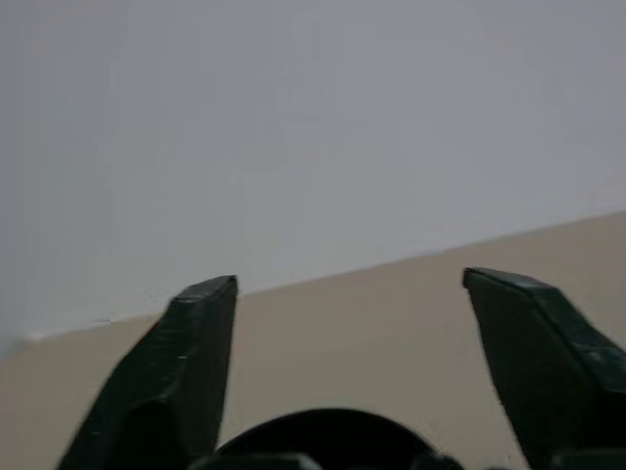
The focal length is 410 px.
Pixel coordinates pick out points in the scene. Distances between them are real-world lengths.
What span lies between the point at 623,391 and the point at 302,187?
0.48 meters

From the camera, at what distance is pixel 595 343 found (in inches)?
2.54

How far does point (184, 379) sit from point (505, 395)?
0.06 meters

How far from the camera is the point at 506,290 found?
83 millimetres

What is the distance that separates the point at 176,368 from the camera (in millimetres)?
62

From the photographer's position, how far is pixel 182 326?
0.231ft

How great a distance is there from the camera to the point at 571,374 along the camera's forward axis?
0.210 ft

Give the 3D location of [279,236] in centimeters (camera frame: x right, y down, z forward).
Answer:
(-4.4, 0.2, 54.7)

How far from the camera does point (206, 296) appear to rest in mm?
80

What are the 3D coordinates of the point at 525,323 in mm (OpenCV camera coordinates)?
(40, 17, 76)

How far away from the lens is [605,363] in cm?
6.1

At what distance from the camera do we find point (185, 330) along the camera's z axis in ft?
0.23

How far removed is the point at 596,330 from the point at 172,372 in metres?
0.07

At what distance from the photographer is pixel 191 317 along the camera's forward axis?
72 millimetres

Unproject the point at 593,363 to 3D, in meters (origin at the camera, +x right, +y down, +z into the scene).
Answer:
(0.043, 0.020, 0.062)
